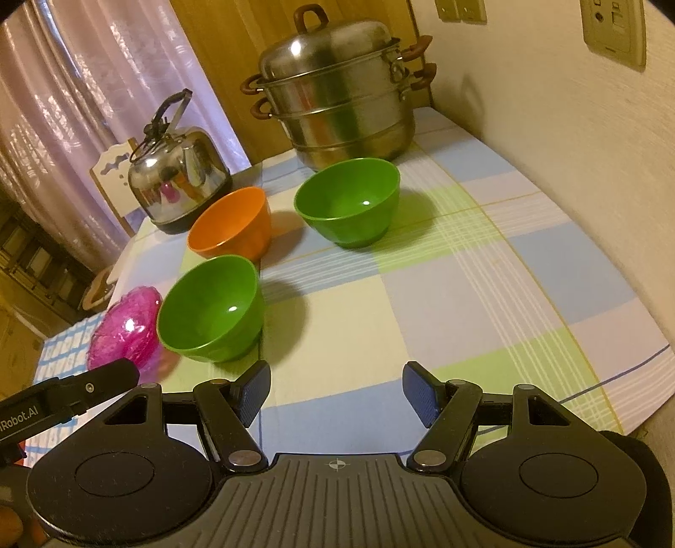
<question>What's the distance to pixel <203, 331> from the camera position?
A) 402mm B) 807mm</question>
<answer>A</answer>
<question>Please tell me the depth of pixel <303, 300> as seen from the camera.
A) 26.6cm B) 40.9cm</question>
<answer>B</answer>
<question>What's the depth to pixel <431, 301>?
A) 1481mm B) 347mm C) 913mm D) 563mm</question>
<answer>B</answer>
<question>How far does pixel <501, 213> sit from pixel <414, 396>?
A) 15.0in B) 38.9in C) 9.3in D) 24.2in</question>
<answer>A</answer>
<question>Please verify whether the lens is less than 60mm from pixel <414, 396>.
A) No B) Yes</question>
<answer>A</answer>
